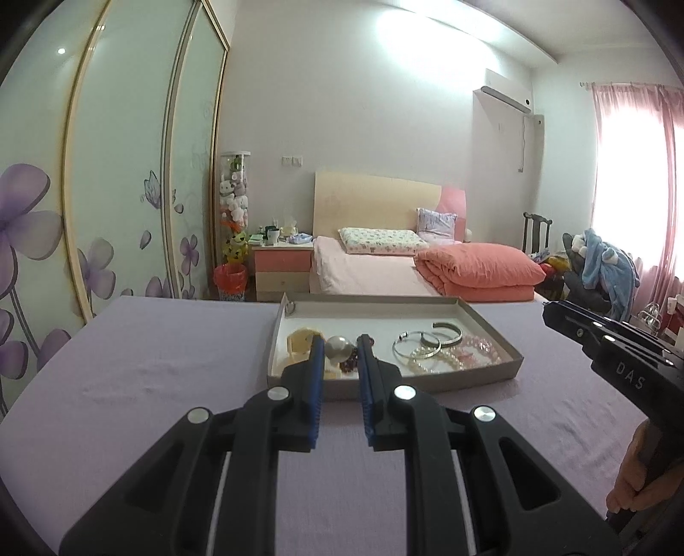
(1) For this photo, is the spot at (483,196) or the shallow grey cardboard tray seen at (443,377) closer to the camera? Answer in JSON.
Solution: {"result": "shallow grey cardboard tray seen at (443,377)"}
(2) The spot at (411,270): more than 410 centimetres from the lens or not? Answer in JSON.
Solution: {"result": false}
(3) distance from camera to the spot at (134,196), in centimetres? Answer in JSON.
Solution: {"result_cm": 87.6}
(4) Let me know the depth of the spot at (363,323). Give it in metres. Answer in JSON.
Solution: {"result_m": 0.423}
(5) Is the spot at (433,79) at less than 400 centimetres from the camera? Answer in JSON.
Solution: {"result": true}
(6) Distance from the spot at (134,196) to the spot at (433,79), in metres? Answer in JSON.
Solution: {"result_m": 2.630}
